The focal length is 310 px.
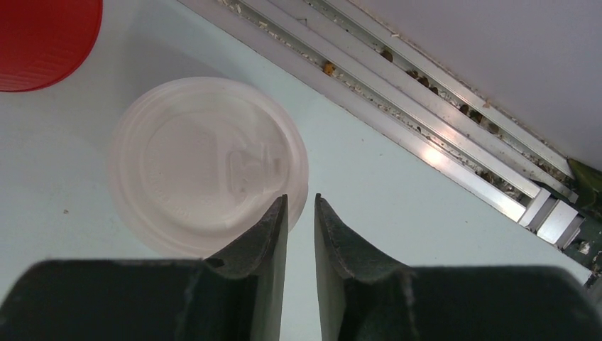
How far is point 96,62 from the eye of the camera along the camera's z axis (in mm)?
174

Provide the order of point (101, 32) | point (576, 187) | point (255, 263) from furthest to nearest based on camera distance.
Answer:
point (576, 187) > point (101, 32) > point (255, 263)

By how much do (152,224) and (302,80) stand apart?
0.405ft

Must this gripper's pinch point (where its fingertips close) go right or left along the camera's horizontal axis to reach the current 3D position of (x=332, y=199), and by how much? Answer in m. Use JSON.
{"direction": "right", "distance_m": 0.020}

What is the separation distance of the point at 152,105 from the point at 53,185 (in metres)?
0.088

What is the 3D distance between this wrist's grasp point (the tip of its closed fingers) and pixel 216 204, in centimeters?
4.8

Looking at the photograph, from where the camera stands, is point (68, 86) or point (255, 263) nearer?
point (255, 263)

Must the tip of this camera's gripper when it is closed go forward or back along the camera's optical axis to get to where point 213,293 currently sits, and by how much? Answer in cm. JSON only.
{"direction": "back", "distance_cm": 11.2}

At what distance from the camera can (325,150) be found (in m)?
0.194

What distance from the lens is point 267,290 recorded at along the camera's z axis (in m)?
0.063

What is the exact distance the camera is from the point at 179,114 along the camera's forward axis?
161mm

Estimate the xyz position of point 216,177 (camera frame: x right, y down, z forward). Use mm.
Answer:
(-47, 4, 165)

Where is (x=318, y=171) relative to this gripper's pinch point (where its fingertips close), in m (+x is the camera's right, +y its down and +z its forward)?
(0.011, -0.016, 0.046)

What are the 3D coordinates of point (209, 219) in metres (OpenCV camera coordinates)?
(-0.051, 0.026, 0.165)

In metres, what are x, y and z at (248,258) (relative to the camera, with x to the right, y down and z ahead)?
(-0.014, 0.023, 0.080)

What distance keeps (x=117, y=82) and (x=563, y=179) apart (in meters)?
0.350

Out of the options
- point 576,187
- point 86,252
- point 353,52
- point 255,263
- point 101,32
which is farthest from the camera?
point 576,187

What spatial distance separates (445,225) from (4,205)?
0.279 meters

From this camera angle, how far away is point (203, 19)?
0.175 meters

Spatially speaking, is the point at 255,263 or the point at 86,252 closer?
the point at 255,263

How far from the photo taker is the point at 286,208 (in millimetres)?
136

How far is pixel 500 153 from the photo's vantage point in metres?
0.250

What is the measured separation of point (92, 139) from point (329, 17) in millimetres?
178

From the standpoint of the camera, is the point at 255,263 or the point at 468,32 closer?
the point at 255,263

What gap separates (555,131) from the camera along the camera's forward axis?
0.237m

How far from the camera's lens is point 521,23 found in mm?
175

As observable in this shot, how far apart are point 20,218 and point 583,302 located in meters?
0.254
